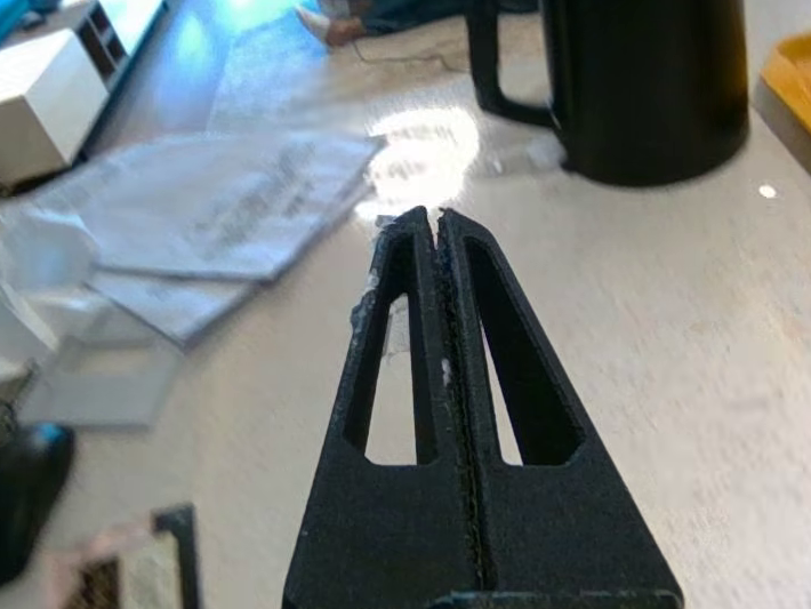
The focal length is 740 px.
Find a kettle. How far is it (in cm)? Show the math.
Position in the image: (639, 22)
Edges: (466, 12), (744, 20)
Apparent size = sqrt((744 - 466)^2 + (20 - 12)^2) = 278 px
Physical size: about 17.4 cm
Depth = focal length * physical size / apparent size = 740 * 17.4 / 278 = 46.3 cm
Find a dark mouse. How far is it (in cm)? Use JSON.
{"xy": [6, 502], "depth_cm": 45.7}
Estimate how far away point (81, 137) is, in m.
2.872
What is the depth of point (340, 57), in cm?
297.3
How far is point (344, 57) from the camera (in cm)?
296.4
